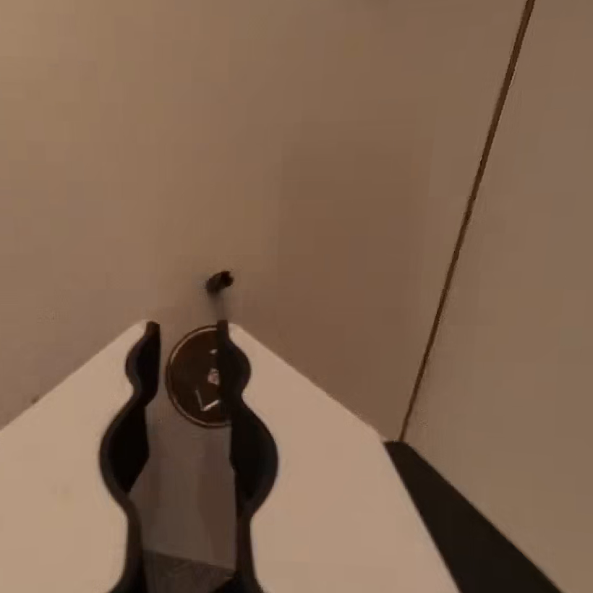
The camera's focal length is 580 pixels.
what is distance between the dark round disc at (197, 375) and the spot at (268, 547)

12.5 cm

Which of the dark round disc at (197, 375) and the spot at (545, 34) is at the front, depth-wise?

the dark round disc at (197, 375)

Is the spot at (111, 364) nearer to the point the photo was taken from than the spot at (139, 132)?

yes

